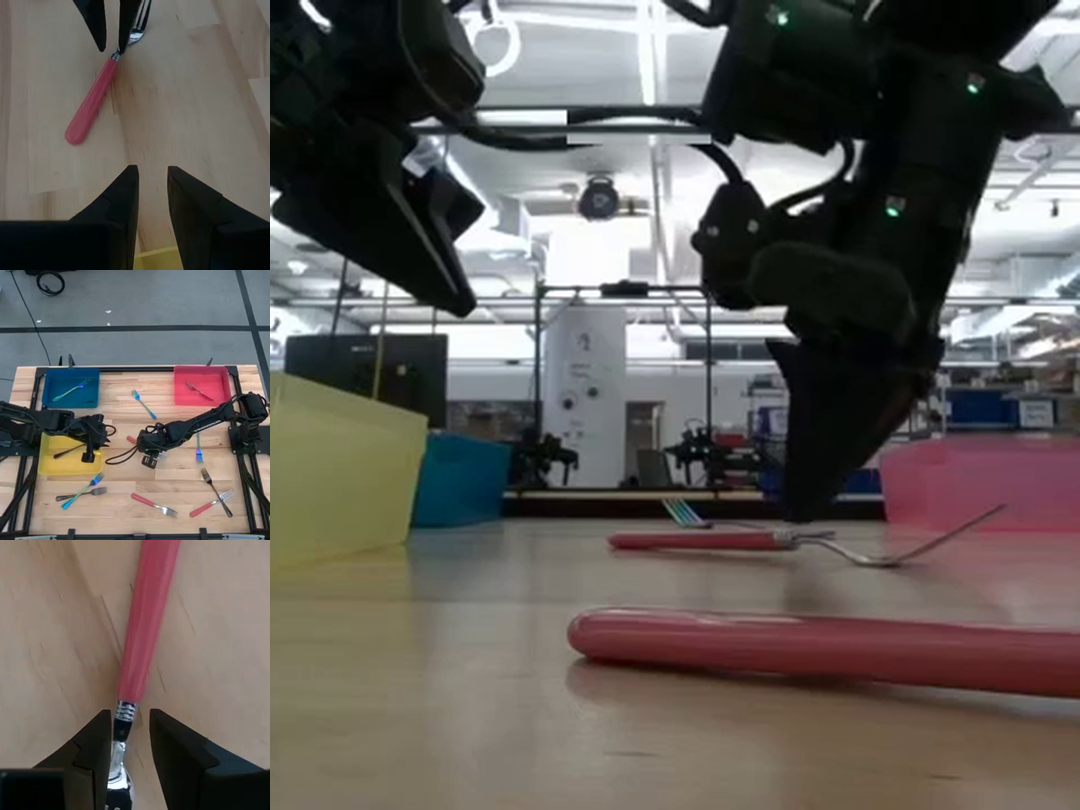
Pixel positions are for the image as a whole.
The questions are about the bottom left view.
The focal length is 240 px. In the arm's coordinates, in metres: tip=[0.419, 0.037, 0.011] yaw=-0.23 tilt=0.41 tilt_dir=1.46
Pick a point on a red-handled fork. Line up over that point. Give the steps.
Red-handled fork: at (148, 622)
Spot straight below the gripper: (132, 716)
Gap right in the image ≈ 0.008 m
Gap up in the image ≈ 0.045 m
Image right, in the arm's axes = (cos(yaw), sin(yaw)) = (cos(-0.23), sin(-0.23)) = (0.974, -0.228)
Image up, in the arm's axes = (-sin(yaw), cos(yaw)) = (0.228, 0.974)
Move = gap right × image right + gap up × image up = 0.008 × (0.974, -0.228) + 0.045 × (0.228, 0.974) = (0.018, 0.042) m
Target = tip + move = (0.419, 0.037) + (0.018, 0.042) = (0.437, 0.079) m
Distance to move = √(0.018² + 0.042²) = 0.046 m
Lined up before moving (within 0.02 m)? 0.046 ≥ 0.02, so no
